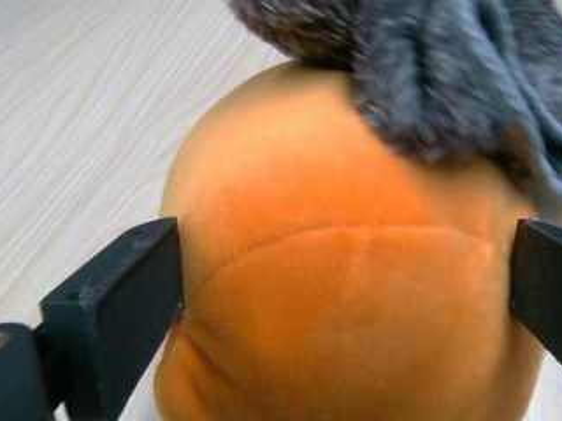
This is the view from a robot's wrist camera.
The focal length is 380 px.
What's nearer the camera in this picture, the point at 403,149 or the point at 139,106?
The point at 403,149.

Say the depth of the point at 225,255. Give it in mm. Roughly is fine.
84 mm.

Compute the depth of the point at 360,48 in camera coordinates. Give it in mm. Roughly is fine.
88 mm.

